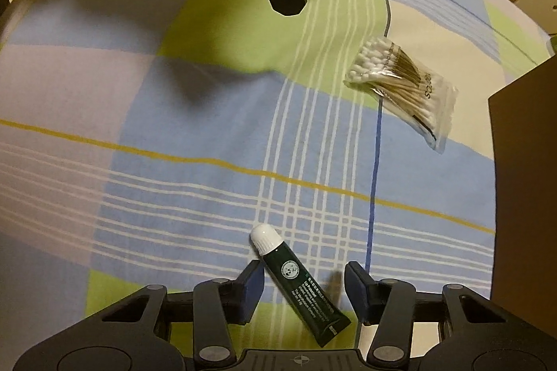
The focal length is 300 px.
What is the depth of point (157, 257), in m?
0.140
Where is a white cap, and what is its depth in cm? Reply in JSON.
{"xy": [267, 239], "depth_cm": 15.0}
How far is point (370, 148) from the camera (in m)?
0.193
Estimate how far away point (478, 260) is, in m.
0.204
